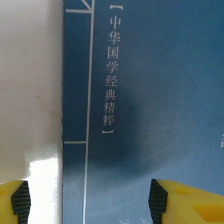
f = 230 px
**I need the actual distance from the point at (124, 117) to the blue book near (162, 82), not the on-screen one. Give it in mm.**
22 mm

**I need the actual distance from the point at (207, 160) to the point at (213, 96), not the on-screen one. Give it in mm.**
34 mm

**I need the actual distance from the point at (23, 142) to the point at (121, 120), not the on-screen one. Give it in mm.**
43 mm

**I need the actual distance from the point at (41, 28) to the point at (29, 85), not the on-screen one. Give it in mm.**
23 mm

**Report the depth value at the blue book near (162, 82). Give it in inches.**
3.9 in

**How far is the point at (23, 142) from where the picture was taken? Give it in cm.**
9.5 cm

